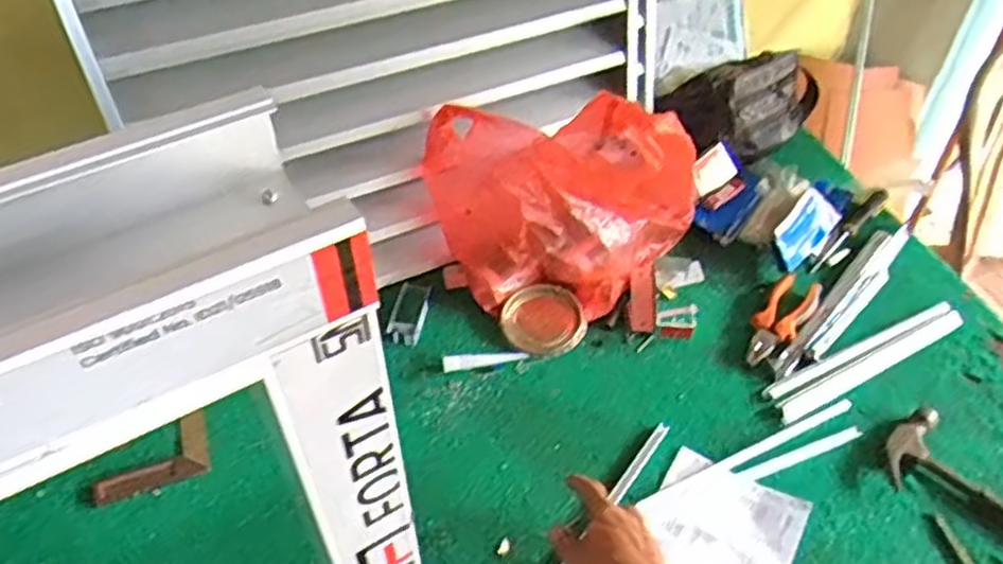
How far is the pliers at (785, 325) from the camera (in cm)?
94.6
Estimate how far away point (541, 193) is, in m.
0.83
